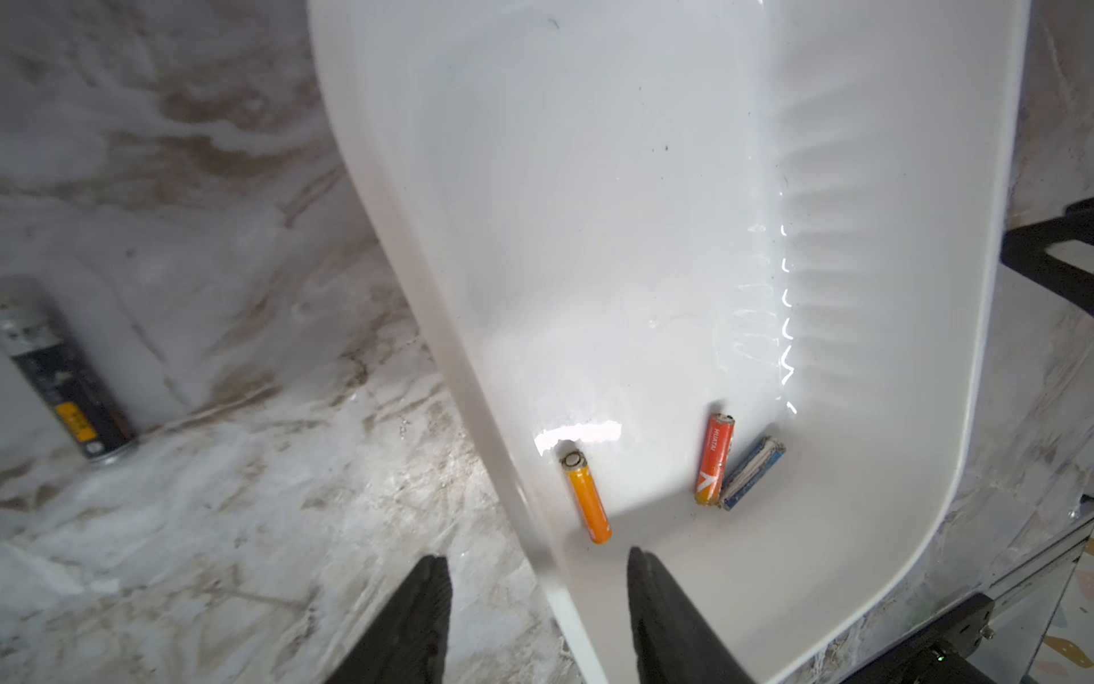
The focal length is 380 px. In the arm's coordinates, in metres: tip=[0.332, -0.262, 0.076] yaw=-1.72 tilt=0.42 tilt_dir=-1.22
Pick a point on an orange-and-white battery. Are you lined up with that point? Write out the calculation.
Orange-and-white battery: pixel (575, 466)
Where the gripper would land: (483, 450)
Error right in the picture ≈ 0.037 m
Error up in the picture ≈ -0.011 m
Picture right, in the arm's axes = (cos(yaw), sin(yaw)) = (cos(-1.72), sin(-1.72)) = (-0.149, -0.989)
Picture up, in the arm's axes = (-sin(yaw), cos(yaw)) = (0.989, -0.149)
Move = error right · picture right + error up · picture up = 0.037 · (-0.149, -0.989) + (-0.011) · (0.989, -0.149) = (-0.016, -0.035) m
Goal = tip + move = (0.332, -0.262) + (-0.016, -0.035) = (0.316, -0.297) m
Length of the move = √((-0.016)² + (-0.035)²) = 0.038 m
Lined up (within 0.02 m)? 0.038 ≥ 0.02, so no
